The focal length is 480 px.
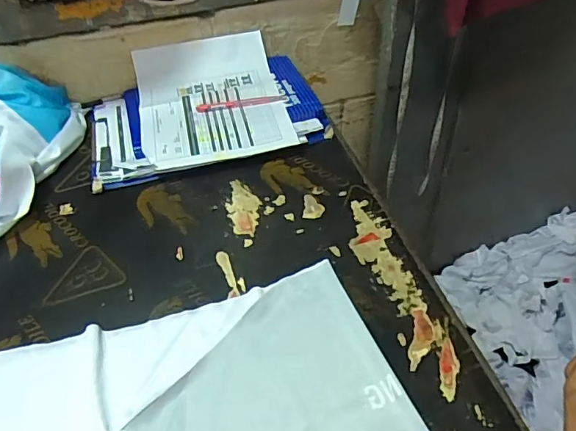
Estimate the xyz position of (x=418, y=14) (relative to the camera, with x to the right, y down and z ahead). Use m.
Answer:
(0.211, -0.328, 0.795)

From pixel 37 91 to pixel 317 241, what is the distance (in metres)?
0.474

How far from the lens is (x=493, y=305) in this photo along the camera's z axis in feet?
3.993

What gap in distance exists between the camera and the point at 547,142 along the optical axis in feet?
3.623

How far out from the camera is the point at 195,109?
731mm

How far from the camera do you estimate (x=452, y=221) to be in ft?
3.867

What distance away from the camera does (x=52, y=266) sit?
549 millimetres

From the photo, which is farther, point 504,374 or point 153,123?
point 504,374

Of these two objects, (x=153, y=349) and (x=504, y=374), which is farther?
(x=504, y=374)

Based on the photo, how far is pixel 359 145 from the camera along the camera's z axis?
1.028 metres

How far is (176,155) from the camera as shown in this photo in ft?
2.149

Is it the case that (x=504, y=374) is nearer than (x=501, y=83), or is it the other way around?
(x=501, y=83)

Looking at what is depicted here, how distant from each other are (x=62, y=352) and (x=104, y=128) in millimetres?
380

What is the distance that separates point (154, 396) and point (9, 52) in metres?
0.572

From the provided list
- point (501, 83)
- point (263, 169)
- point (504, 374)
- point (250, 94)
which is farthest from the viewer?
point (504, 374)

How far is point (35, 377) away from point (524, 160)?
106.7 cm

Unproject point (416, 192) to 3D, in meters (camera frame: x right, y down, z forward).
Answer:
(0.277, -0.049, 1.057)

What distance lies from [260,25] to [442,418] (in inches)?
25.61

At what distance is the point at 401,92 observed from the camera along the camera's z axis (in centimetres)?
85.0

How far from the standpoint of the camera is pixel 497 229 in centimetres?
125.5

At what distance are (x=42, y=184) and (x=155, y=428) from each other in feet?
1.341

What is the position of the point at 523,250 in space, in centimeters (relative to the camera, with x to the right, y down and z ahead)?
(60.3, 8.9, 126.0)

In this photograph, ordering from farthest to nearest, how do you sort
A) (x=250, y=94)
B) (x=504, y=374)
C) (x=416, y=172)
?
1. (x=504, y=374)
2. (x=416, y=172)
3. (x=250, y=94)
